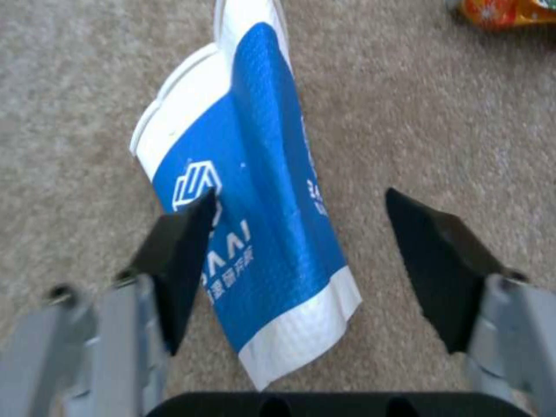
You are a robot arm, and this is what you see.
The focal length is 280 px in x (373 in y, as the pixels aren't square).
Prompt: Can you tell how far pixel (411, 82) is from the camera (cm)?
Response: 20.4

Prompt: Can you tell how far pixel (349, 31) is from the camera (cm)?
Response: 21.3

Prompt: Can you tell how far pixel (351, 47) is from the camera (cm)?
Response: 21.0

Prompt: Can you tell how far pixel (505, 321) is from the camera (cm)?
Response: 7.3

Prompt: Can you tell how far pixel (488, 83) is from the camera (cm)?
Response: 20.5

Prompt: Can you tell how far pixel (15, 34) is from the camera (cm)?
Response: 20.7

